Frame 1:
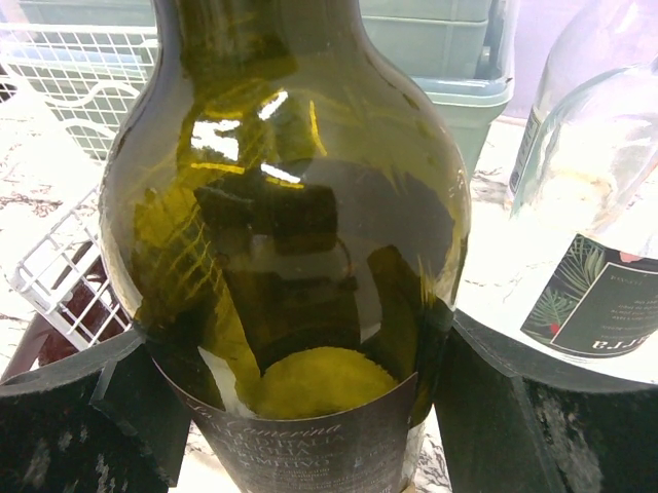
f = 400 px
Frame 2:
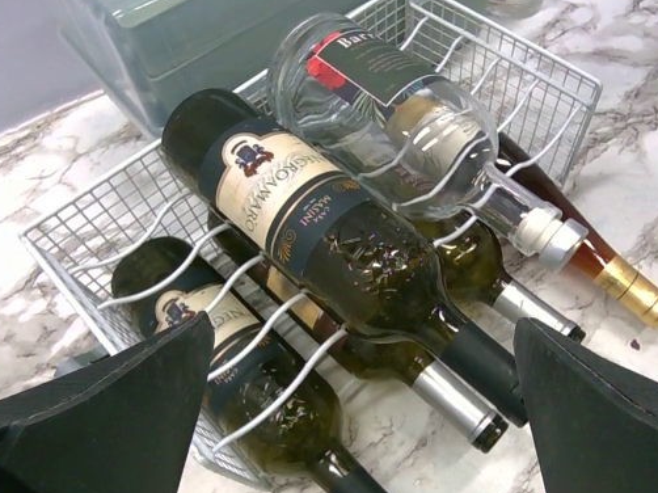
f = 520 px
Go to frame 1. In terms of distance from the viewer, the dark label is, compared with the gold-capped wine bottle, farther.
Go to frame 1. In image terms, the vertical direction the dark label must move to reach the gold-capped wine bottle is up.
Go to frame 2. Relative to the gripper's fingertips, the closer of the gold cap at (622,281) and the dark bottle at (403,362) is the dark bottle.
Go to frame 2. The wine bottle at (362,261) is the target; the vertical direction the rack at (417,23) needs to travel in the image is down.
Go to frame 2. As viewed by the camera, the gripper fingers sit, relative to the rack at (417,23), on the left.
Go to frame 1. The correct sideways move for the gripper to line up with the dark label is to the right.
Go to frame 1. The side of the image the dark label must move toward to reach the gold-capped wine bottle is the left.
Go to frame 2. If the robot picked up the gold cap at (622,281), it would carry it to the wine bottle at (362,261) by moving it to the left in the frame.
